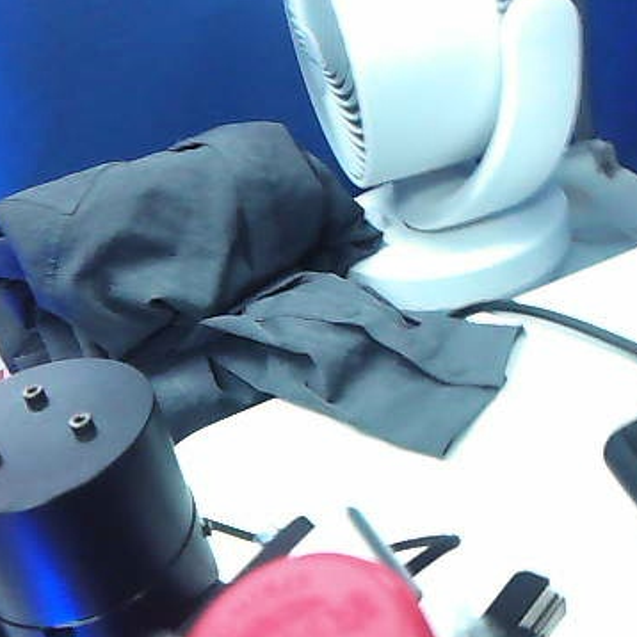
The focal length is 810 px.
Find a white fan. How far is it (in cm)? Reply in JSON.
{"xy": [433, 79], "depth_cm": 50.5}
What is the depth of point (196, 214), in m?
0.509
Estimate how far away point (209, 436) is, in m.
0.493
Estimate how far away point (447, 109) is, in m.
0.521
